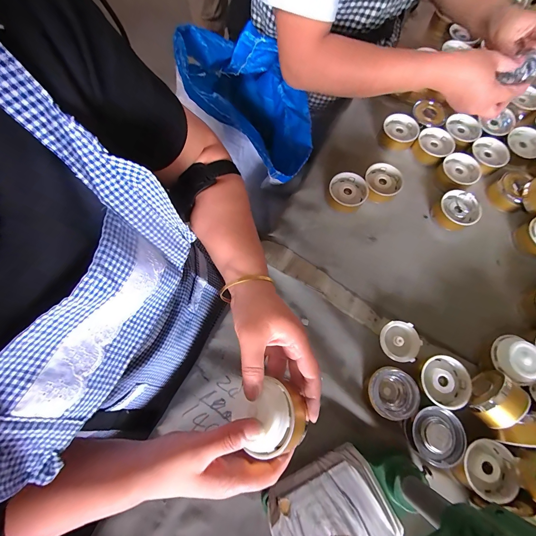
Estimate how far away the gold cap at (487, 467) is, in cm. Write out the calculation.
Opposite edges: (491, 439), (491, 503)
Physical span ≈ 8.2 cm
Apparent span = 503 - 439 = 64 px
Focal length ≈ 270 px
Distance = focal length · physical span / apparent span = 270 · 8.2 / 64 = 34.6 cm
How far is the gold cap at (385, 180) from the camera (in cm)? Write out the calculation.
Opposite edges: (382, 162), (382, 202)
Physical span ≈ 7.2 cm
Apparent span = 202 - 162 = 40 px
Distance = focal length · physical span / apparent span = 270 · 7.2 / 40 = 48.6 cm
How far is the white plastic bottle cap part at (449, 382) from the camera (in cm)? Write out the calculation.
Opposite edges: (446, 355), (446, 409)
Physical span ≈ 7.8 cm
Apparent span = 409 - 355 = 54 px
Distance = focal length · physical span / apparent span = 270 · 7.8 / 54 = 39.0 cm
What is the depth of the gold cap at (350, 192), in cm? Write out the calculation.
Opposite edges: (327, 192), (368, 192)
Physical span ≈ 7.4 cm
Apparent span = 368 - 327 = 41 px
Distance = focal length · physical span / apparent span = 270 · 7.4 / 41 = 48.7 cm
